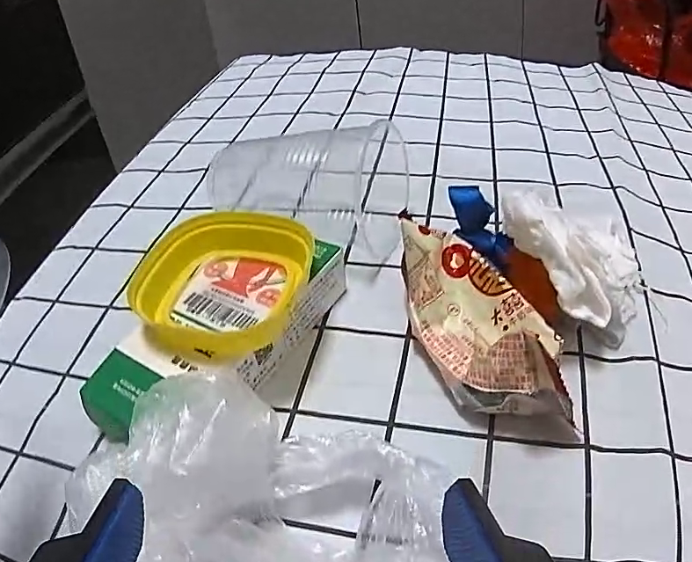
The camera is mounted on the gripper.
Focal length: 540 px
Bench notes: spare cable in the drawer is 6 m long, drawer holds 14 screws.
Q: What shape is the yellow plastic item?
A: It's a shallow, rounded square with a raised rim.
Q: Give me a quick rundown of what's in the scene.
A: A table with a white and black grid cloth holds a clear plastic cup on its side, a green and white box with a yellow plastic piece on top, a printed wrapper, a blue item and crumpled white tissue. A translucent plastic bag sits at the front, between two blue-and-black gripper fingertips. Something shiny and red is partly visible in the top right corner.
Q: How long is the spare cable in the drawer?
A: 6 m
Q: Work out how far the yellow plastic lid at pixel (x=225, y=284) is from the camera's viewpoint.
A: 9 inches
